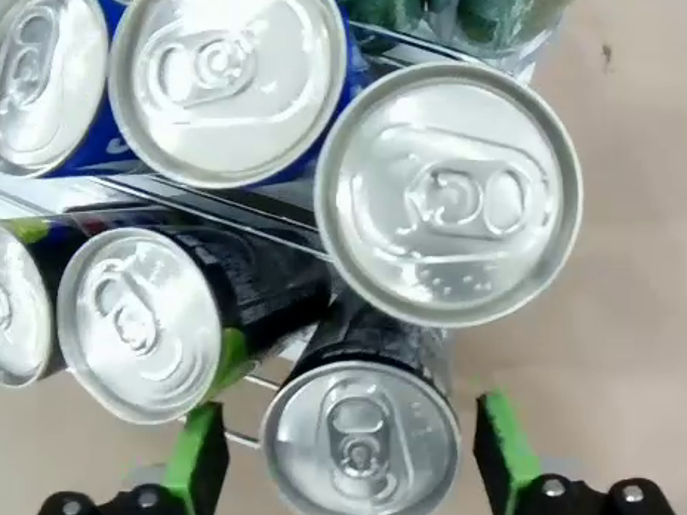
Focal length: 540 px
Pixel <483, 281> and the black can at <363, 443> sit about 5.6 cm from each other.
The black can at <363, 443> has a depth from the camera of 13.1 cm.
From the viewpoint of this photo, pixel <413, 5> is 18.7 cm away.
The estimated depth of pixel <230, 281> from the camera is 14.4 cm.
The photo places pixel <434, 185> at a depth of 10.0 cm.
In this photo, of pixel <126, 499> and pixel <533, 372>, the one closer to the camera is pixel <126, 499>.
